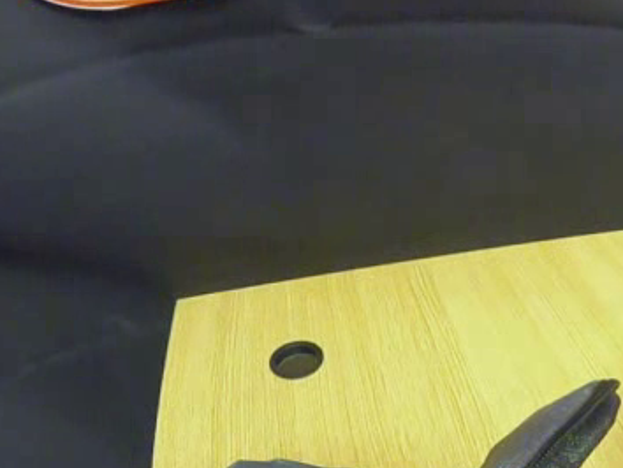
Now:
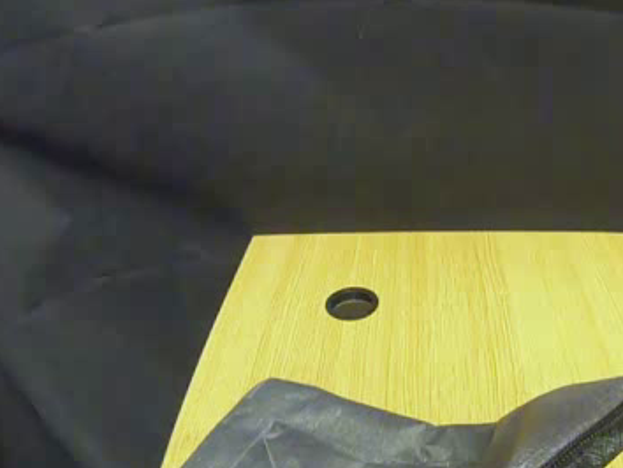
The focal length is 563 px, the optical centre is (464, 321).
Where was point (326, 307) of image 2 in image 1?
[270, 366]
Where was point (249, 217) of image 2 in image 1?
[170, 281]
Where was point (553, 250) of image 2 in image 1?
[486, 271]
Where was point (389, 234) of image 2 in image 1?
[318, 279]
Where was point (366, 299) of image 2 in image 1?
[310, 353]
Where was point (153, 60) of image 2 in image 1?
[47, 126]
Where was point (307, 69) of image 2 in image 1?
[210, 118]
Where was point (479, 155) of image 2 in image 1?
[399, 186]
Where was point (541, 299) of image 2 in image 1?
[487, 325]
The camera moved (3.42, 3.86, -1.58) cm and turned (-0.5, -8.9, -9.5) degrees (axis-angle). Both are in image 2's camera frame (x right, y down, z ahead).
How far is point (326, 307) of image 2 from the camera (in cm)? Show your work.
Match in image 1: (270, 366)
Lens distortion: too large to triangulate
Depth by eye ~ 59.8 cm
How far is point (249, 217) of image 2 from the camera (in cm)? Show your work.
Match in image 1: (170, 281)
Lens distortion: too large to triangulate
Depth by eye ~ 65.1 cm
